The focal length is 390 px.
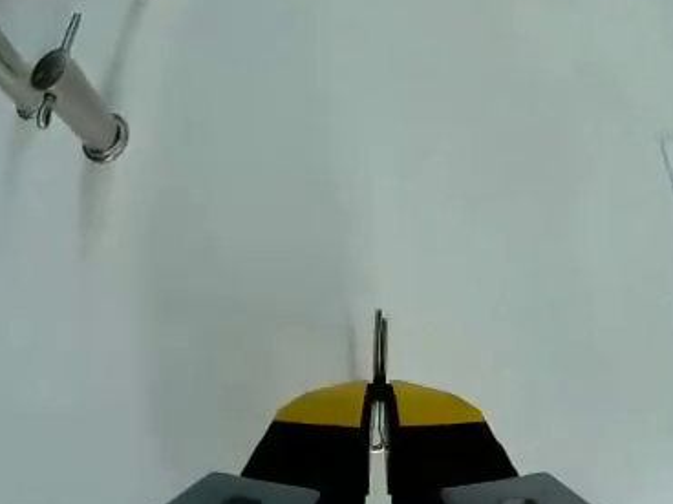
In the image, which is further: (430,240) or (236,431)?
(430,240)

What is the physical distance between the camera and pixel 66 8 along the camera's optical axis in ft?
0.561

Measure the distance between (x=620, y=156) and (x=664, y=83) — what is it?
154 mm

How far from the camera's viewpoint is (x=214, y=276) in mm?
165

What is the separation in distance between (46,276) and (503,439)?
24.2cm

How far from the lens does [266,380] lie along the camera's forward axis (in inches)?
6.34

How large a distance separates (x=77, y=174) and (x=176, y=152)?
55mm

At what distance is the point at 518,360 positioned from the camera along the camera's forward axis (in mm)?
180

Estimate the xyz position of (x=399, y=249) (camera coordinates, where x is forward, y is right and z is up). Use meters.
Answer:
(0.180, 0.029, 0.001)

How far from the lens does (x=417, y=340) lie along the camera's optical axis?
6.85 inches

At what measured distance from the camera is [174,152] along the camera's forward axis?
0.170 meters

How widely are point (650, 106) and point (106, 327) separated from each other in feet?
1.361

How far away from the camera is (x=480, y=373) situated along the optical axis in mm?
176

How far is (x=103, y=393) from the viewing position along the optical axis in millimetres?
147

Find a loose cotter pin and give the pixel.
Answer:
(375, 351)

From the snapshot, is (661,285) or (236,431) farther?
(661,285)

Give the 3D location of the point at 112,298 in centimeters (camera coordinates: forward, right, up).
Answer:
(15.5, -10.2, -2.3)

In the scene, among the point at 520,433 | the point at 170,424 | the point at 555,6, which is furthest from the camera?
the point at 555,6
